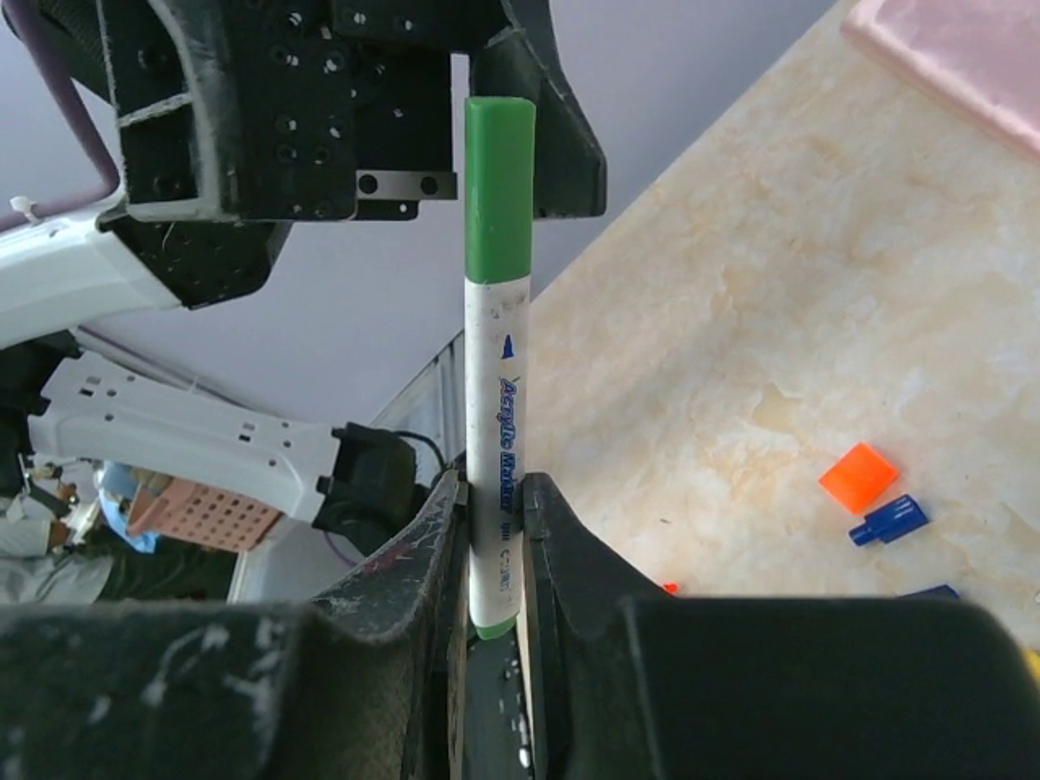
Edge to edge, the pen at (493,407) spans 1.2 cm.
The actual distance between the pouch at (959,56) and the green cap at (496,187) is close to 44.1 cm.
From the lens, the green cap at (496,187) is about 10.7 cm away.
